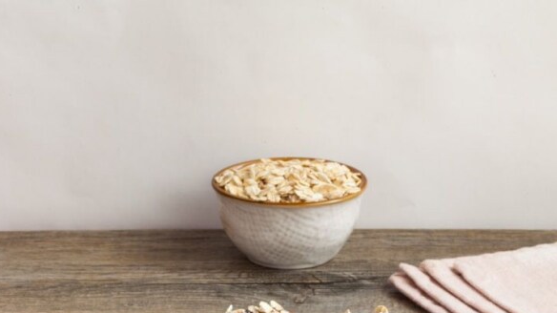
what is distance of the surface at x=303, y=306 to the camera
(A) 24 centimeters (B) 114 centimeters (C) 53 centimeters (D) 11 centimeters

B

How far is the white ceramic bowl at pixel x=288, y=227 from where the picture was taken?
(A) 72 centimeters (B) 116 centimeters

B

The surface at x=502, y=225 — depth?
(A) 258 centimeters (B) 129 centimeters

B

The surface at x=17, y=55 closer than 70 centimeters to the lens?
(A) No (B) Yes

A

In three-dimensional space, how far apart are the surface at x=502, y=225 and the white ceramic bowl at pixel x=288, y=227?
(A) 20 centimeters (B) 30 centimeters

A

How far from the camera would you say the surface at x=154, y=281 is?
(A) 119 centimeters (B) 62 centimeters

A

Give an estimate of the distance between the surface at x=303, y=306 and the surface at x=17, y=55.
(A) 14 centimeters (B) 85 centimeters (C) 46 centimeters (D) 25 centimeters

D

